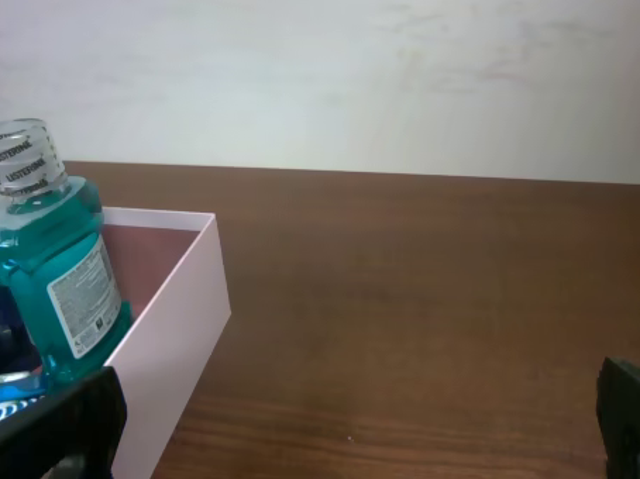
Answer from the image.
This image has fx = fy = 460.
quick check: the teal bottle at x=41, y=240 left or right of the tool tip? left
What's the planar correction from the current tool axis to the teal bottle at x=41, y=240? left by 16.0 centimetres, down by 3.6 centimetres
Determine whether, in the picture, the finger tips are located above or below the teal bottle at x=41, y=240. below
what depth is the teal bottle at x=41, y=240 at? 23.9 centimetres
